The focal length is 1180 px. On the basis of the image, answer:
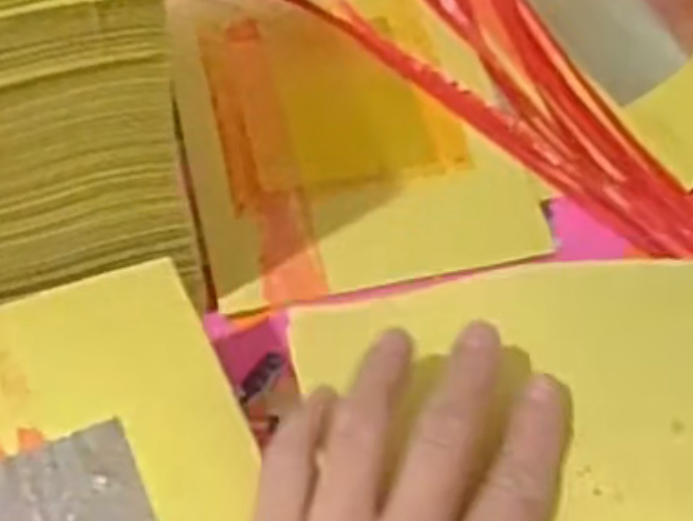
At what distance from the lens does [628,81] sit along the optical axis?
63.7cm

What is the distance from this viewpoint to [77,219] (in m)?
0.479

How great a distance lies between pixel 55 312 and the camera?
451mm

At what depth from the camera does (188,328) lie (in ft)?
1.483

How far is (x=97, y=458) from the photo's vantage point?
0.418m

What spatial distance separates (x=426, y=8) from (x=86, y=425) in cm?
32.8

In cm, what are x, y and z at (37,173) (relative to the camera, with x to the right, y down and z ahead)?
(-11.9, -3.3, 45.2)

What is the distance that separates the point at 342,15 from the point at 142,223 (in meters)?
0.217

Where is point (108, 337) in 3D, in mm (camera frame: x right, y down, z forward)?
(-91, 30, 445)

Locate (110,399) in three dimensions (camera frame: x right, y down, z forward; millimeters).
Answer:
(-88, 52, 431)

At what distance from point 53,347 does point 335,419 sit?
0.166m

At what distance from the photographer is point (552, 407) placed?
0.350m

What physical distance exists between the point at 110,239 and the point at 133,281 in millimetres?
39

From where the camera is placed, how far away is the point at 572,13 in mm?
659

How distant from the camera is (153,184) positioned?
18.99 inches

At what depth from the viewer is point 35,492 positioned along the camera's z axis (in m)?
0.410
